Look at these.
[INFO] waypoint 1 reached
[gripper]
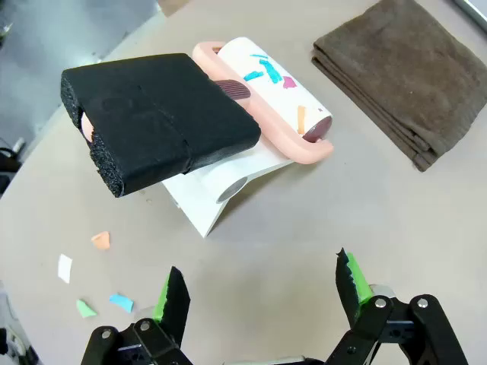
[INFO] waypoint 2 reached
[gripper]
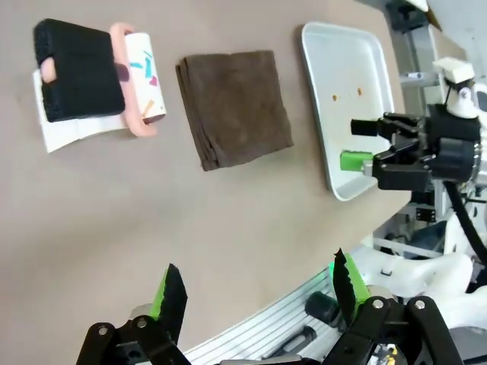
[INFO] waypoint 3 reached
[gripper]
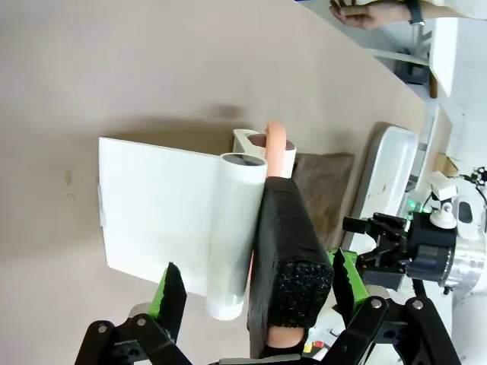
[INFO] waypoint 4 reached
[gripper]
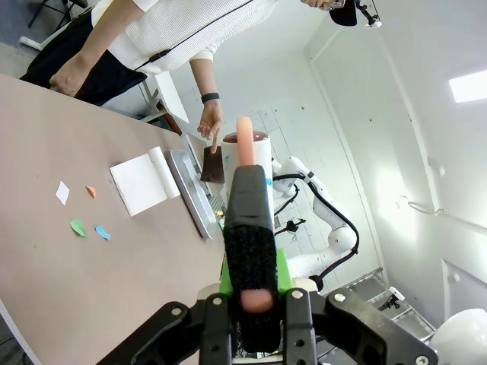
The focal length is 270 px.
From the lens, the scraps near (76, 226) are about 318 millimeters away.
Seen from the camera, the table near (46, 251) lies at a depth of 243 millimeters.
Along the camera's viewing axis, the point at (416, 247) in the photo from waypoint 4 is 2914 millimeters out.
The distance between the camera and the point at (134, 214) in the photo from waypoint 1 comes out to 260 millimeters.
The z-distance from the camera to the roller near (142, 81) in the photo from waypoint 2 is 260 millimeters.
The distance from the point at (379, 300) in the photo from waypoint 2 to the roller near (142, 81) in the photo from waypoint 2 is 285 millimeters.
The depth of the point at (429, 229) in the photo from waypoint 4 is 2522 millimeters.
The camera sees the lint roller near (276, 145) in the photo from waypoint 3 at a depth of 186 millimeters.
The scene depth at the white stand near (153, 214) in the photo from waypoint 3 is 168 millimeters.
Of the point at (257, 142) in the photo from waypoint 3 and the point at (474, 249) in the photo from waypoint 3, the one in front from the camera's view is the point at (257, 142) in the photo from waypoint 3.
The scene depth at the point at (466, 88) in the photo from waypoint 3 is 2355 millimeters.
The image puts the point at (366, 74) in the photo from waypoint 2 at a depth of 592 millimeters.
